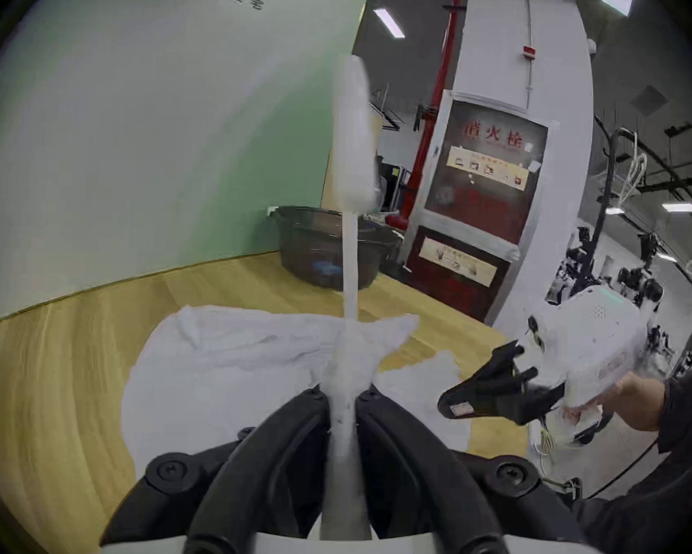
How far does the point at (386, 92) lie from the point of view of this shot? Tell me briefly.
About 515.1 cm.
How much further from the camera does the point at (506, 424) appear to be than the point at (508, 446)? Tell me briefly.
That's about 4.1 cm.
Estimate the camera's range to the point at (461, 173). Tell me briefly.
I'd say 108.3 cm.
